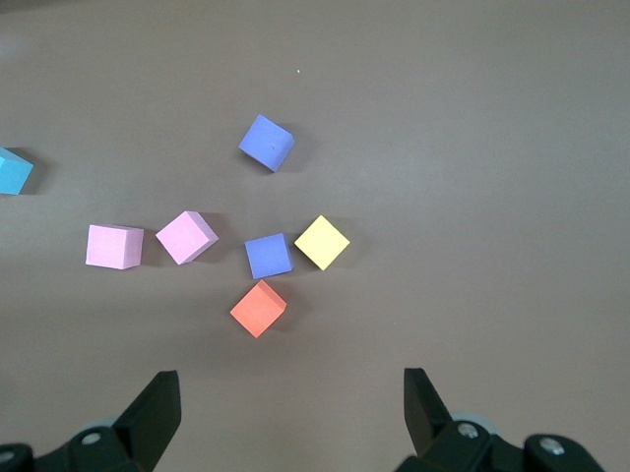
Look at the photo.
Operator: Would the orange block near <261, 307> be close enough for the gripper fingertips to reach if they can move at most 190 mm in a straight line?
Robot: No
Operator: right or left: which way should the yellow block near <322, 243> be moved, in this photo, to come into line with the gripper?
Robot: left
